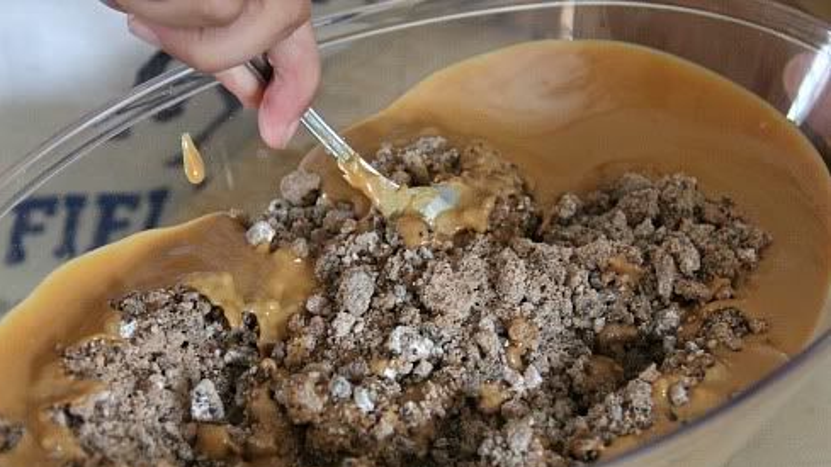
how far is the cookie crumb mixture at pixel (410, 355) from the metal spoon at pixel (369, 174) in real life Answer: 95 mm
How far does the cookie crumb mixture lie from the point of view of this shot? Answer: 612 mm
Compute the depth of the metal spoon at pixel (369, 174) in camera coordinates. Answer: 675 mm
